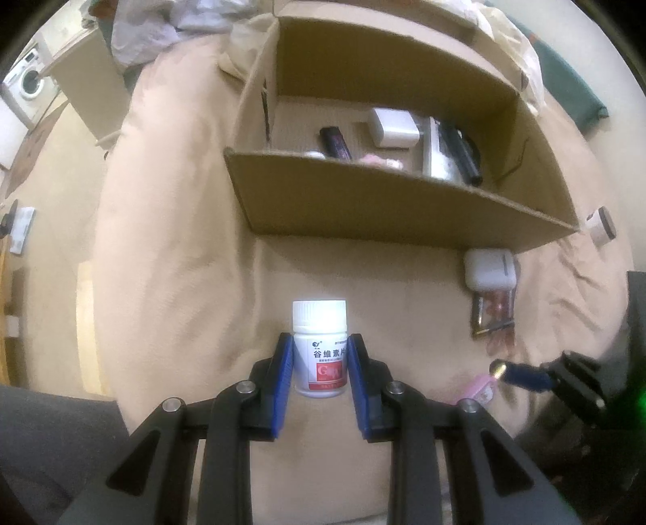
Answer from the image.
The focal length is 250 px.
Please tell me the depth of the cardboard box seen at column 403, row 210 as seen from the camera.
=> roughly 13.9 cm
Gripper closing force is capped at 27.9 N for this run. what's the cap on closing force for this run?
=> 27.9 N
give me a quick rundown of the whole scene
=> A two-finger gripper with blue pads is around a white bottle on a beige cloth-covered surface. Behind it is an open cardboard box with a few small items inside, including a white block-shaped one and some dark ones. More small items sit off to the right, and a washing machine is visible in the far upper left.
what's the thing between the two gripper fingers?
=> a small white bottle with a white cap
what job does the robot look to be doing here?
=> picking up a small item, probably to box it
